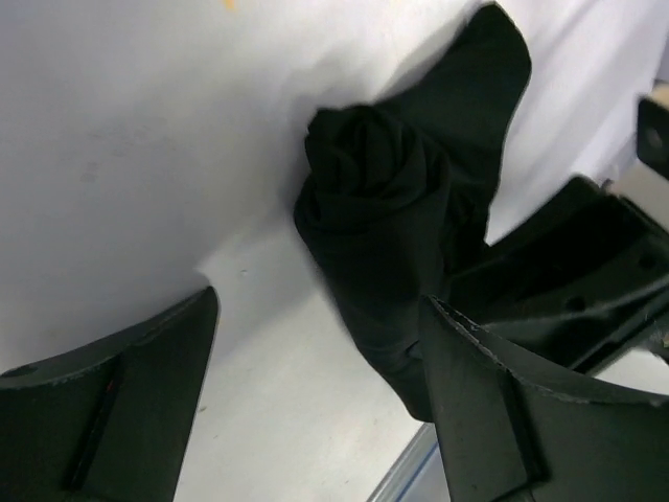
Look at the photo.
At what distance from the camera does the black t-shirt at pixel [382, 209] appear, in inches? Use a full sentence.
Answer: Looking through the camera, the black t-shirt at pixel [382, 209] is about 5.9 in away.
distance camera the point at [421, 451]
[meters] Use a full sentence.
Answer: The z-distance from the camera to the point at [421, 451] is 0.430 m.
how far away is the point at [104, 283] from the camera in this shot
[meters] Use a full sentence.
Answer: The estimated depth of the point at [104, 283] from the camera is 0.119 m.
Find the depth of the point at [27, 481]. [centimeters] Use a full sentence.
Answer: The camera sees the point at [27, 481] at a depth of 6.3 cm.
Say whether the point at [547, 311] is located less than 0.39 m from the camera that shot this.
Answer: Yes
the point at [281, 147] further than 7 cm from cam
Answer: Yes
